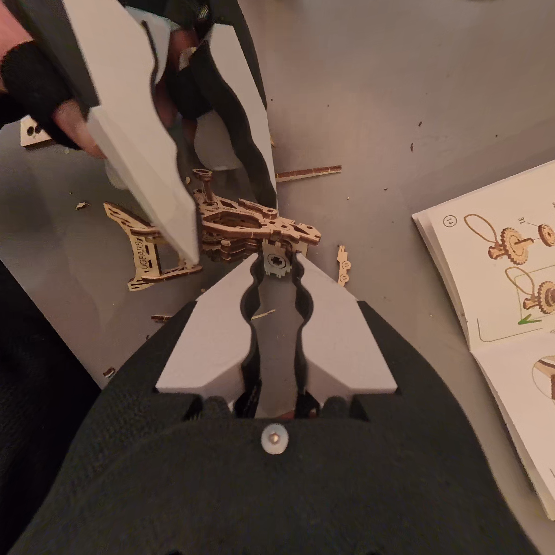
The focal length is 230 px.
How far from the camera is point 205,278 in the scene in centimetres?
18.2

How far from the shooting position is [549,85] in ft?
0.435

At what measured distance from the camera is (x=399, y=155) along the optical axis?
151mm

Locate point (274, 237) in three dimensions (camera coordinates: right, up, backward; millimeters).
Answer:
(-2, 23, -134)

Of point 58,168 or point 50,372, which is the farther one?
point 58,168

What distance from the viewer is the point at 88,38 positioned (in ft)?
0.252

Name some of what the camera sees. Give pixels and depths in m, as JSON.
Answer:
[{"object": "grey table", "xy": [390, 90], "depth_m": 0.153}]

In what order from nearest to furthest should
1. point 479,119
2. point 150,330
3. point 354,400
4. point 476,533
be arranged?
1. point 476,533
2. point 354,400
3. point 479,119
4. point 150,330

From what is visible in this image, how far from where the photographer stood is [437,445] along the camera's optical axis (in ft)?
0.171

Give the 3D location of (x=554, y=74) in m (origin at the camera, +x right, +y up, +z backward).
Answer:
(0.157, 0.115, -0.132)

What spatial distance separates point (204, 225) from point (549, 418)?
0.666ft

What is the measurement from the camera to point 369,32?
158mm

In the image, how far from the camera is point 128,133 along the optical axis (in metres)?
0.085

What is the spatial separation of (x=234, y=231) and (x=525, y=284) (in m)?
0.154

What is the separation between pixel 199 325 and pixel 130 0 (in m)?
0.138

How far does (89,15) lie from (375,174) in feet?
0.491

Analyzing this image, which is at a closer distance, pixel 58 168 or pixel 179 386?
pixel 179 386

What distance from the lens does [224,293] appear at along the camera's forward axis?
9.7 centimetres
